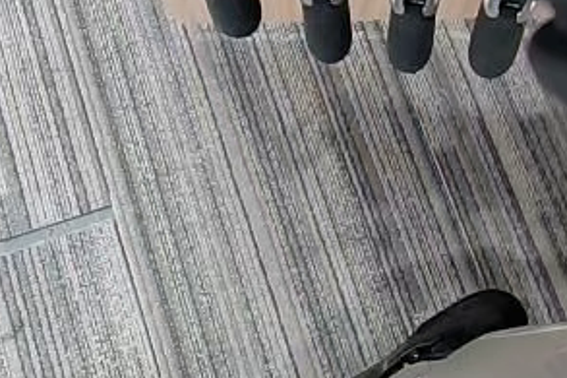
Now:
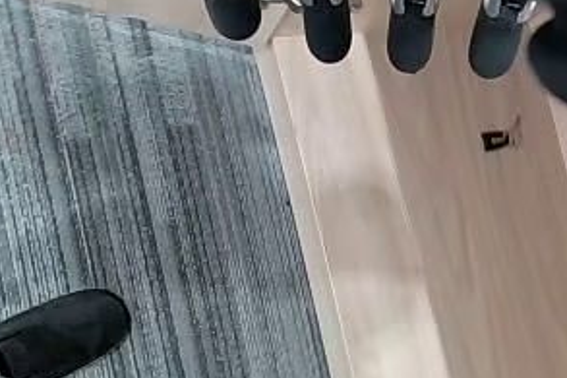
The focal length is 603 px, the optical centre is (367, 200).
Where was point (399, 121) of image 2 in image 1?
out of view
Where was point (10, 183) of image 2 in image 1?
[401, 199]
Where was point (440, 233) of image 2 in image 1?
out of view
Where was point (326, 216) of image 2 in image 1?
out of view
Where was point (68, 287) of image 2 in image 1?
[468, 290]
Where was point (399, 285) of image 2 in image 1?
out of view
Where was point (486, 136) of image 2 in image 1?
out of view
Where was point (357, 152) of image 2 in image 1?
out of view
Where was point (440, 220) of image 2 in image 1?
out of view
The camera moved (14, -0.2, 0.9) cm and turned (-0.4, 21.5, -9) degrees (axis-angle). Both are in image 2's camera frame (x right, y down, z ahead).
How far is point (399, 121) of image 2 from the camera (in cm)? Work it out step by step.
Same point in image 1: out of view, so can't triangulate
Estimated depth ≈ 64.9 cm
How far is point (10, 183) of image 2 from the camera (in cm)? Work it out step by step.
Same point in image 1: (401, 199)
Lens distortion: small
Without the rotation = (401, 199) rotated by (0.4, -21.5, 9) degrees = (169, 182)
Shift in x = 169 - 10 = 159 px
Pixels from centre = 169 - 367 = -198 px
Depth = (focal length × move right - pixels from centre × move ahead) / shift = (603 × 14 - (-198) × 0.9) / 159 = (8442 - (-178.2)) / 159 = 8620.2 / 159 = 54.2 cm
